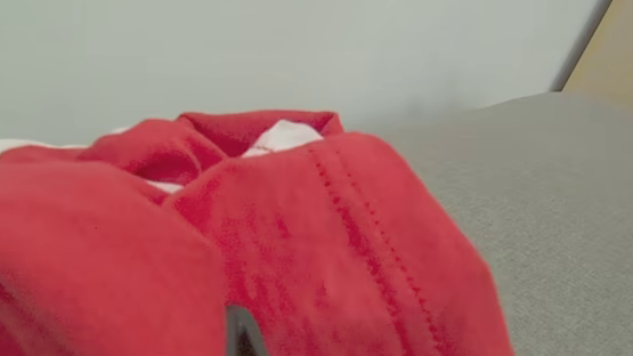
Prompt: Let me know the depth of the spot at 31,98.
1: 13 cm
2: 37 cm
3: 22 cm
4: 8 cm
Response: 2

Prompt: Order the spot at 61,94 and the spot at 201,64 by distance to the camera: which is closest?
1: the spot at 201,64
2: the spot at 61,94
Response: 2

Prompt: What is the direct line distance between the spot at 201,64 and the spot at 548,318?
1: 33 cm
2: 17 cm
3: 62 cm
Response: 1

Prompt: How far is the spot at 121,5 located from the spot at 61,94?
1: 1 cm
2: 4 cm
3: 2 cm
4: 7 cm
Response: 4

